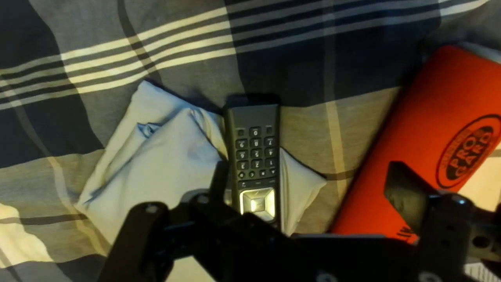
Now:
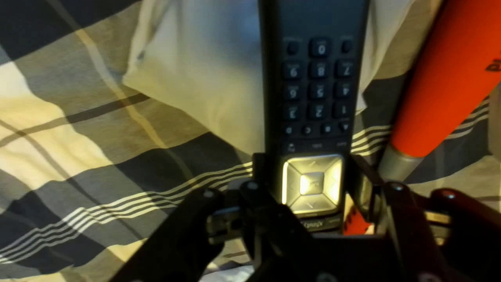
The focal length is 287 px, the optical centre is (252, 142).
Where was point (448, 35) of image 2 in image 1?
[343, 222]
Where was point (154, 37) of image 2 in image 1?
[97, 195]
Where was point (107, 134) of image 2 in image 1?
[54, 237]
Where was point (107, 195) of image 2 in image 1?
out of view
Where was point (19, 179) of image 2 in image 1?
out of view
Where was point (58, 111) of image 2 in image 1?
[14, 212]
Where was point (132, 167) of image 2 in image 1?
[70, 268]
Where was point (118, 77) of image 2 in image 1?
[73, 197]
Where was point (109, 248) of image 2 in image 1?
out of view
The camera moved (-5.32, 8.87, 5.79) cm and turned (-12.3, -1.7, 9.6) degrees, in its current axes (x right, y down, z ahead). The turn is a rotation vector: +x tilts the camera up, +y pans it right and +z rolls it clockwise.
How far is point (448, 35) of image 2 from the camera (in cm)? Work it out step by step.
Match in image 1: (343, 222)
Lens distortion: small
Without the rotation = (343, 222) rotated by (12.3, 1.7, -9.6) degrees = (356, 143)
Shift in y = 143 − 35 = 108 px
Pixels from centre = 143 − 142 = 1 px
Depth = (focal length × move down − pixels from centre × move ahead) ÷ shift = (287 × 8.87 − 1 × 5.79) ÷ 108 = (2545.69 − 5.79) ÷ 108 = 2539.9 ÷ 108 = 23.5 cm
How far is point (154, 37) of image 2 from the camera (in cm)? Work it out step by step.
Match in image 1: (97, 195)
Lens distortion: small
Without the rotation = (97, 195) rotated by (12.3, 1.7, -9.6) degrees = (117, 156)
Shift in y = 156 − 37 = 119 px
Pixels from centre = 156 − 142 = 14 px
Depth = (focal length × move down − pixels from centre × move ahead) ÷ shift = (287 × 8.87 − 14 × 5.79) ÷ 119 = (2545.69 − 81.06) ÷ 119 = 2464.63 ÷ 119 = 20.7 cm
